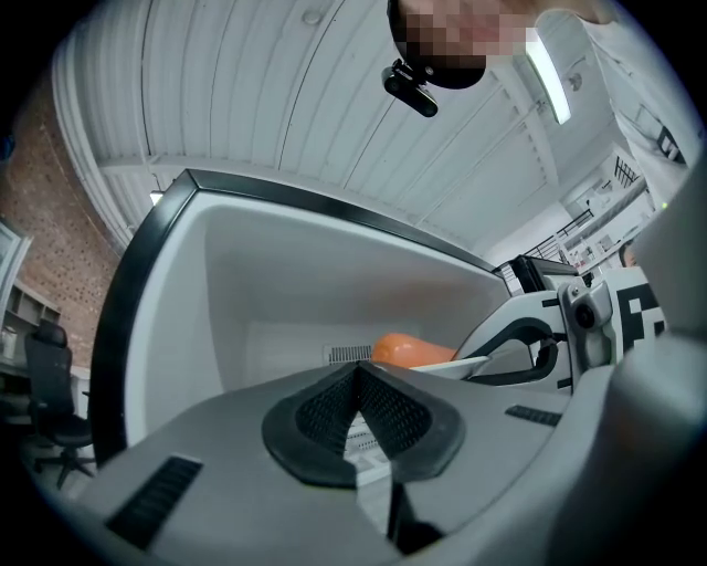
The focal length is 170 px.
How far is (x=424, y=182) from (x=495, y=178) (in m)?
1.06

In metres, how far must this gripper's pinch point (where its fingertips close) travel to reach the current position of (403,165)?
2.02

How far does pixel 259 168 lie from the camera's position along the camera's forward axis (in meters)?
1.30

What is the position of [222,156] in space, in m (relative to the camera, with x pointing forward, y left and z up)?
(1.130, 1.278, 1.222)

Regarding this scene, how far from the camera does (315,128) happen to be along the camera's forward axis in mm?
1138

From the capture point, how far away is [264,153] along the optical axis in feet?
4.05

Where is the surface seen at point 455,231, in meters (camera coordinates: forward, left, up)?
(2.577, -1.756, 0.883)

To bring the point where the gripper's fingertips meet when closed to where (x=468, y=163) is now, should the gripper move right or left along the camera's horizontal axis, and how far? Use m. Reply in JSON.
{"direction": "right", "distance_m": 1.335}

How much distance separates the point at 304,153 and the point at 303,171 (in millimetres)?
204

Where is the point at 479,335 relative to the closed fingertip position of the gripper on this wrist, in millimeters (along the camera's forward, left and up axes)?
(13, -102, 7)

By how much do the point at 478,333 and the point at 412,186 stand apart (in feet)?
7.01

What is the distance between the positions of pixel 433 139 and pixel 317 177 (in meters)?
1.26

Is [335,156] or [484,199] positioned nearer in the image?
[335,156]

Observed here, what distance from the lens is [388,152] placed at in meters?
1.41

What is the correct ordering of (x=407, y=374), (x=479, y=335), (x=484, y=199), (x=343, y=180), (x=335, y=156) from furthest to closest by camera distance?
1. (x=484, y=199)
2. (x=343, y=180)
3. (x=335, y=156)
4. (x=479, y=335)
5. (x=407, y=374)

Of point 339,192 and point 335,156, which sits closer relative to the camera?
point 335,156

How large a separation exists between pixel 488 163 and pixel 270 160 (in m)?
2.47

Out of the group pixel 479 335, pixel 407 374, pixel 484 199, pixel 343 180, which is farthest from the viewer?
pixel 484 199

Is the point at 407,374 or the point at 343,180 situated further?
the point at 343,180

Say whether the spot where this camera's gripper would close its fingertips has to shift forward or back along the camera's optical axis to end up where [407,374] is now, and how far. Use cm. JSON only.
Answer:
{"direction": "back", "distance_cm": 2.9}

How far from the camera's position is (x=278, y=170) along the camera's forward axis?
1412 millimetres

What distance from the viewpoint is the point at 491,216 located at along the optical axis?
2243mm

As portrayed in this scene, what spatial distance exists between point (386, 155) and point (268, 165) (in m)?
1.18

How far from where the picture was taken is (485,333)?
0.12 meters

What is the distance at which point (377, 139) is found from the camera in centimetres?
128.8

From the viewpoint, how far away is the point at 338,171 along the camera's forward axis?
5.102ft

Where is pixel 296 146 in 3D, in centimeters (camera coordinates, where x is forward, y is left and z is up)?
(125.0, 53.7, 126.2)
